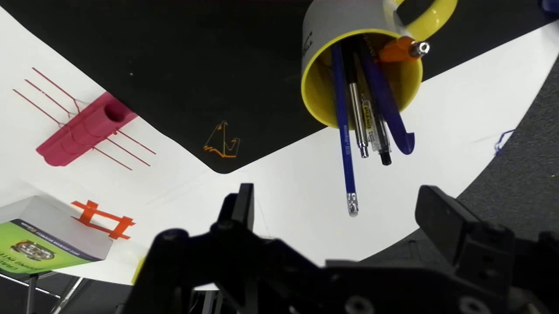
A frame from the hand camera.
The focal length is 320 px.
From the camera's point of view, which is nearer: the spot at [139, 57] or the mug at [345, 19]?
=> mug at [345, 19]
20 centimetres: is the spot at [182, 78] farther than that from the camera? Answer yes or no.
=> yes
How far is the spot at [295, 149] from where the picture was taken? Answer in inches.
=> 16.7
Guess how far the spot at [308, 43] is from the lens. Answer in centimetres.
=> 23.2
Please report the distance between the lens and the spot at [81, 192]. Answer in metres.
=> 0.545
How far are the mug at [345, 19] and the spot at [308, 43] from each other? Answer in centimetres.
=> 3.4
